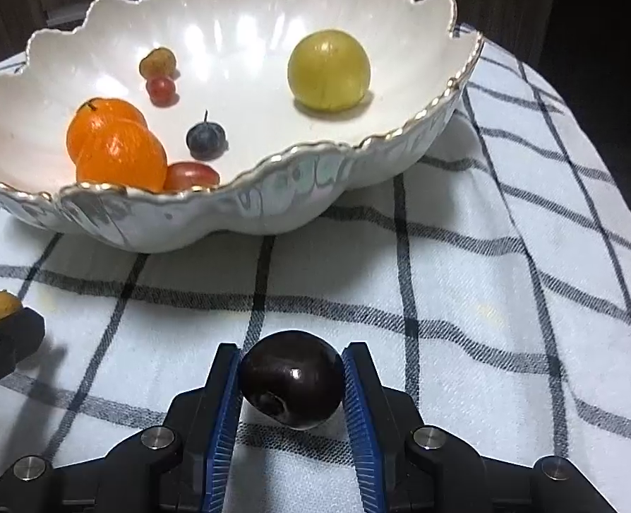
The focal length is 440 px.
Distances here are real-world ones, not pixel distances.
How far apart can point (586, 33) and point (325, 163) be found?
2.205 ft

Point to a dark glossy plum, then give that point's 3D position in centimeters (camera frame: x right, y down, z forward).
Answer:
(291, 379), at (-0.6, 3.1, 10.6)

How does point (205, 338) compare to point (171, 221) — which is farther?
point (205, 338)

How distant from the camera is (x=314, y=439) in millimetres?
135

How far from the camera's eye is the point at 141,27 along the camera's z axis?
0.28m

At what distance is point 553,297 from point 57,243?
0.23 meters

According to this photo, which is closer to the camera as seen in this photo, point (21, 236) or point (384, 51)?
point (21, 236)

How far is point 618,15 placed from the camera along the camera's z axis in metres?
0.43

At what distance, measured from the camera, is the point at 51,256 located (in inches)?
7.51

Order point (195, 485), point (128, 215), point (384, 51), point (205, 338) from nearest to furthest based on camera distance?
point (195, 485) → point (128, 215) → point (205, 338) → point (384, 51)

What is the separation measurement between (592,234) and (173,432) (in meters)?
0.20

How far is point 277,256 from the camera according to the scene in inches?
7.36

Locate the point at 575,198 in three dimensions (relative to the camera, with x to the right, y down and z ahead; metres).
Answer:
(0.136, -0.029, 0.197)

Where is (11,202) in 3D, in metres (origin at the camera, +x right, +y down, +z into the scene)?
(-0.114, -0.019, 0.134)

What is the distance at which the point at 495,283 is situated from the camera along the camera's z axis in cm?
16.7

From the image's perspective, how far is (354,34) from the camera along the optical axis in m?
0.27

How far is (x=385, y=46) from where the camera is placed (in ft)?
0.82

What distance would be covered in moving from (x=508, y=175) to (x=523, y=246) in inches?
2.29
